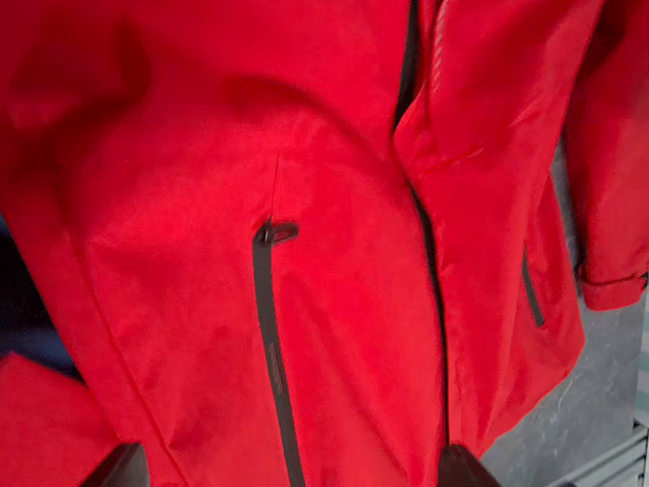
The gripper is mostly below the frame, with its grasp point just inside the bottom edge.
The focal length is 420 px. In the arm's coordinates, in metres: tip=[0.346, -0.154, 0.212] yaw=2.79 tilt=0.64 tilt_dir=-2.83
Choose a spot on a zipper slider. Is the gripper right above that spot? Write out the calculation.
Zipper slider: pixel (276, 233)
Going straight down, the gripper lands at: (178, 344)
Gap right in the image ~ 0.062 m
Gap up in the image ~ 0.037 m
Image right, in the arm's axes = (cos(yaw), sin(yaw)) = (cos(2.79), sin(2.79)) = (-0.939, 0.344)
Image up, in the arm's axes = (-sin(yaw), cos(yaw)) = (-0.344, -0.939)
Move = gap right * image right + gap up * image up = 0.062 * (-0.939, 0.344) + 0.037 * (-0.344, -0.939) = (-0.071, -0.013) m
New position = tip + move = (0.346, -0.154) + (-0.071, -0.013) = (0.275, -0.167) m
Length of the move = sqrt((-0.071)**2 + (-0.013)**2) = 0.072 m
Lined up (within 0.02 m)? 0.072 >= 0.02, so no
